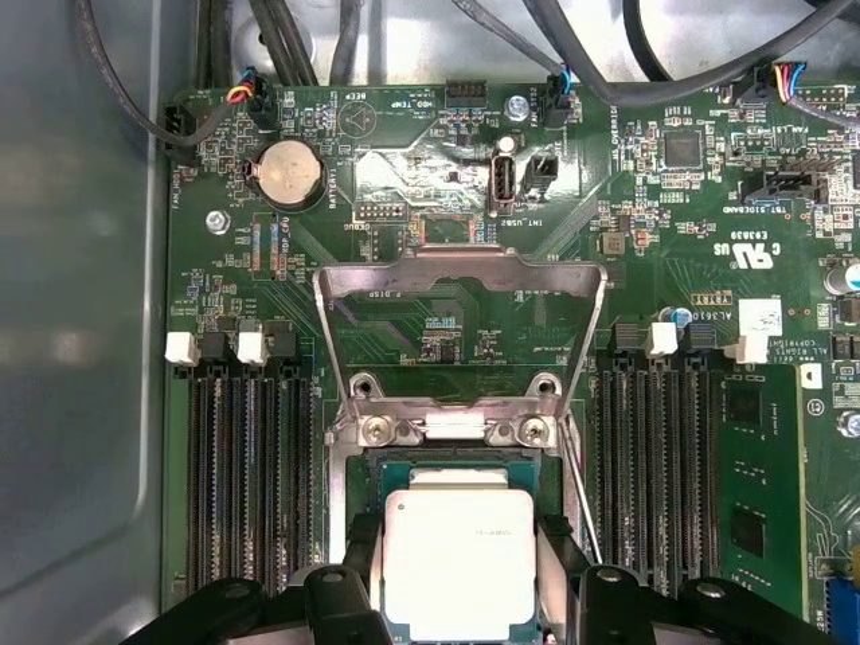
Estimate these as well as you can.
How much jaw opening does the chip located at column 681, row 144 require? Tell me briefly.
Close to 1.1 cm.
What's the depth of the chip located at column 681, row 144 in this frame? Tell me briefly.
The camera is 16.5 cm from the chip located at column 681, row 144.
